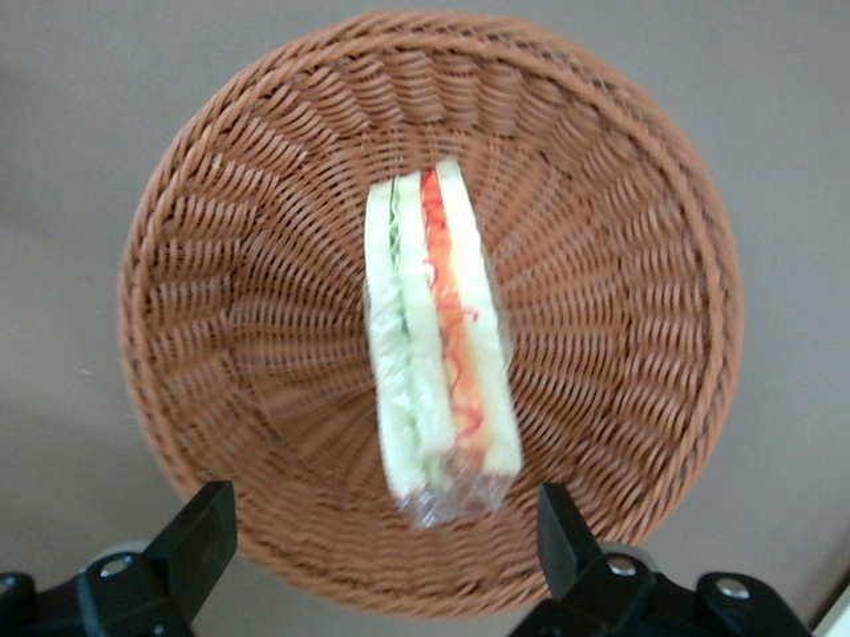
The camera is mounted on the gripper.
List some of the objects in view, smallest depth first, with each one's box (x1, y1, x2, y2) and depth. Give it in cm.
wrapped sandwich: [364, 161, 522, 527], 17.4 cm
brown wicker basket: [121, 13, 742, 617], 27.0 cm

